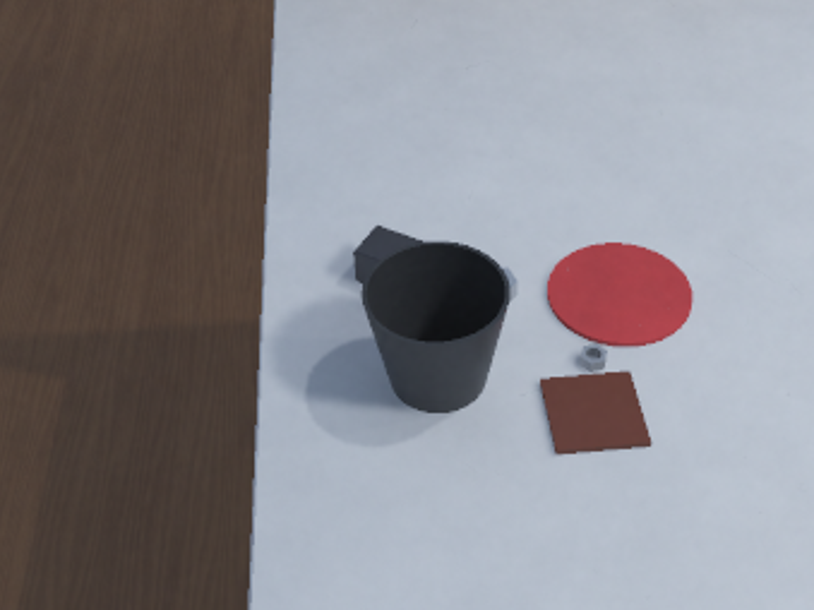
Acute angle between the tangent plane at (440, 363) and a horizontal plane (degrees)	80°
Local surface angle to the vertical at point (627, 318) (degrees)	90°
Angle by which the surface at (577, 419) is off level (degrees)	0°
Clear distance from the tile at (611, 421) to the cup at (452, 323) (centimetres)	3cm
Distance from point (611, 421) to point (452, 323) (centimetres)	12cm
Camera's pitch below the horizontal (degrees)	45°
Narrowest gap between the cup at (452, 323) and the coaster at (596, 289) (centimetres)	6cm
